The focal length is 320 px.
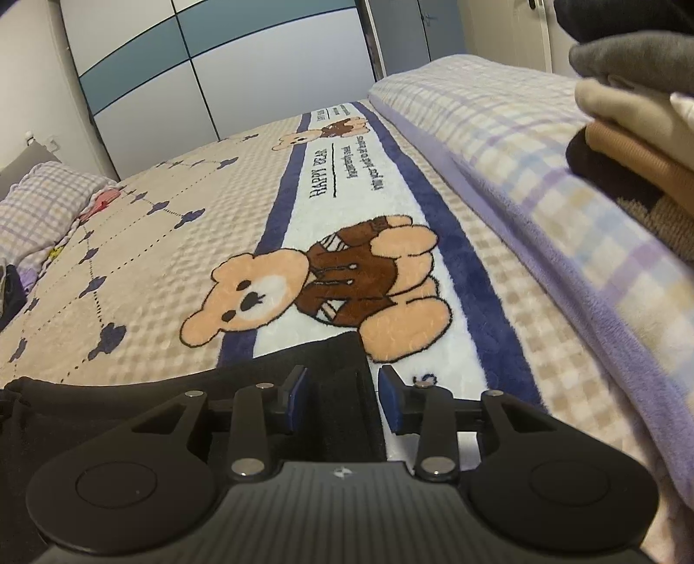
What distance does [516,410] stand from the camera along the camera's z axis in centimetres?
7.4

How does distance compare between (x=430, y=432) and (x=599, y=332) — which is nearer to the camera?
(x=430, y=432)

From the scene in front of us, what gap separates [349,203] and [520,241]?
8.24 inches

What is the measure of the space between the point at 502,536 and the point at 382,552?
2.0 cm

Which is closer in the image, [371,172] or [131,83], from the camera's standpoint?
[371,172]

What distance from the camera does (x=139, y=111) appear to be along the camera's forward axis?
52.42 inches

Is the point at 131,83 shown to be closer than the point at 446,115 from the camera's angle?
No

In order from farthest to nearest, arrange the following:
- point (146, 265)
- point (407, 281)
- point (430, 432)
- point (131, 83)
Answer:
1. point (131, 83)
2. point (146, 265)
3. point (407, 281)
4. point (430, 432)

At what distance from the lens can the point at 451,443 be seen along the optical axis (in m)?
0.063

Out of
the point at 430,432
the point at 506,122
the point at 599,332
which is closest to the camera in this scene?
the point at 430,432

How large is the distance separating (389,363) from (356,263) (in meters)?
0.105

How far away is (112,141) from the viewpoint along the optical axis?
1.420 metres

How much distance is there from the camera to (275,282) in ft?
0.937

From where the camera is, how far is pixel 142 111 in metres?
1.341

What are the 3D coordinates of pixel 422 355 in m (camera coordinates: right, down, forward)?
(0.050, 0.038, 0.195)

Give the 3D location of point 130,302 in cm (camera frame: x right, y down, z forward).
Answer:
(-26.7, 1.0, 34.2)

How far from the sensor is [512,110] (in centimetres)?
31.0

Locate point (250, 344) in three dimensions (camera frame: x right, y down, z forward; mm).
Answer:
(-71, 39, 238)

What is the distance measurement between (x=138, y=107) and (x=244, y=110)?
0.664 metres

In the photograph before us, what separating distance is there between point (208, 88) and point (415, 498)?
1.826 metres

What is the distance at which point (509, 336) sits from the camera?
0.610ft

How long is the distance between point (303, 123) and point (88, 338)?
0.840 m

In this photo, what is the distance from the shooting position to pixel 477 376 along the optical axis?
17.3 centimetres
